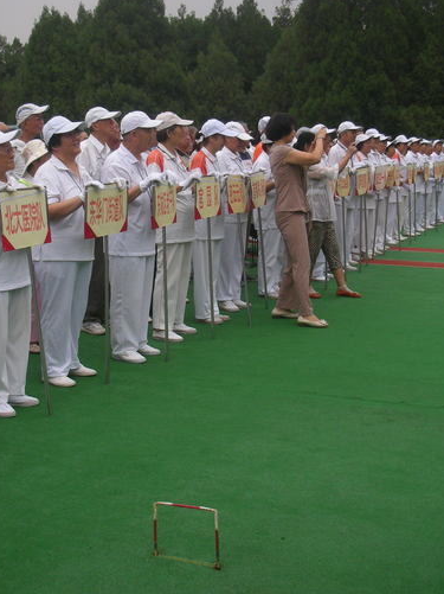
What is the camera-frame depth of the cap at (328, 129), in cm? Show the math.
Edge pixels: (311, 128), (336, 129)
Real size across the view ≈ 27.1 cm
Size in pixels = √((336 - 311)² + (129 - 128)²) = 25 px
Focal length ≈ 840 px
Depth = focal length × real size / size in pixels = 840 × 27.1 / 25 = 910.6 cm
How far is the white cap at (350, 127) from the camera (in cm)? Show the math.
Edge pixels: (337, 130), (361, 126)
Real size across the view ≈ 29.1 cm
Size in pixels = √((361 - 337)² + (130 - 126)²) = 24 px
Depth = focal length × real size / size in pixels = 840 × 29.1 / 24 = 1018.5 cm
